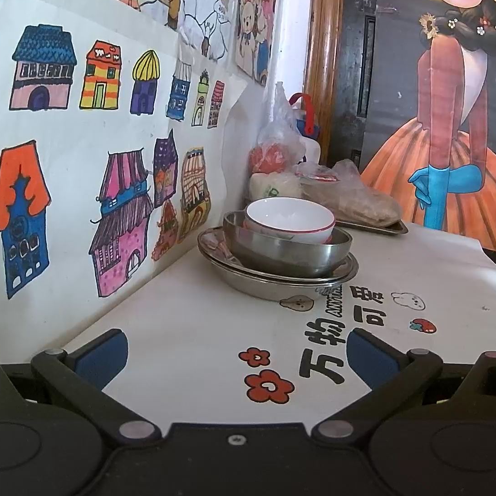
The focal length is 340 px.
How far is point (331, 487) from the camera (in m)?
0.043
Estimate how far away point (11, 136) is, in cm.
13.3
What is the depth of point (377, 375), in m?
0.106
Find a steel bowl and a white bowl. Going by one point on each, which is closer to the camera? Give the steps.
Steel bowl: pixel (264, 253), depth ≈ 28.4 cm
White bowl: pixel (292, 218), depth ≈ 31.6 cm
Depths: 28.4 < 31.6
Closer to the camera: steel bowl
